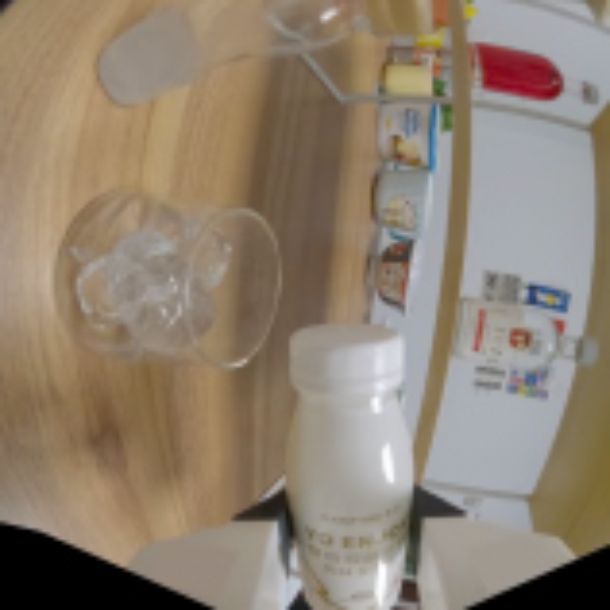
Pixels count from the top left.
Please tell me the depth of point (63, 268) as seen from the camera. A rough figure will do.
From the viewpoint of this photo, point (63, 268) is 12 cm away.
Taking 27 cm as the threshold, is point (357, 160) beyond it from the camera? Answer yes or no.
Yes
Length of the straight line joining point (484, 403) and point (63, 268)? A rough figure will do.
Straight-line distance, point (484, 403) to point (63, 268): 216 cm.
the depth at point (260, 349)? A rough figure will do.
The distance between the lens and point (260, 349) is 30 cm.
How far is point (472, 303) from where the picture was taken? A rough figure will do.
Point (472, 303) lies at roughly 18 cm from the camera.
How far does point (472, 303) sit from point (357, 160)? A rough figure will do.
Between point (357, 160) and point (472, 303), the distance is 36 cm.
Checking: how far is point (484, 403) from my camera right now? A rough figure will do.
Along the camera's viewing axis, point (484, 403) is 181 cm out.
